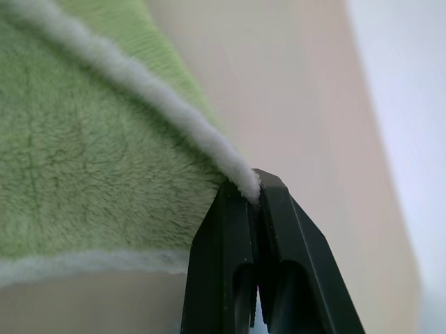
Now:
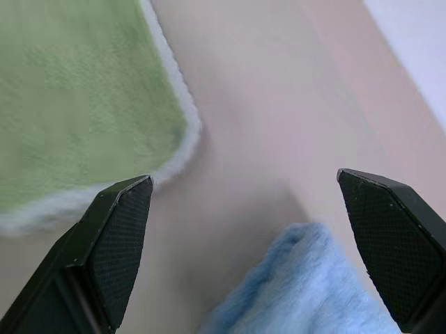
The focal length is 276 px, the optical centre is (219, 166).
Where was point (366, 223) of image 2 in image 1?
on the gripper
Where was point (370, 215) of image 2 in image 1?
on the gripper
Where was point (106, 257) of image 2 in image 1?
on the gripper
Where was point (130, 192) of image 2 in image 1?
on the gripper
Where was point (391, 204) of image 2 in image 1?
on the gripper
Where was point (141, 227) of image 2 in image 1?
on the gripper
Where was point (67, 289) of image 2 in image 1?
on the gripper
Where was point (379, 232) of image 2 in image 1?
on the gripper
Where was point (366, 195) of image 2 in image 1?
on the gripper
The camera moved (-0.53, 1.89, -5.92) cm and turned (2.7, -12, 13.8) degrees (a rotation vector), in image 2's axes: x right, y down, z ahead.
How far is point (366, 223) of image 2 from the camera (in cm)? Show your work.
Match in image 1: it moves with the camera, so can't triangulate
Depth: about 8.3 cm
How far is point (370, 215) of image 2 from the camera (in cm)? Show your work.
Match in image 1: it moves with the camera, so can't triangulate
Depth: about 8.2 cm
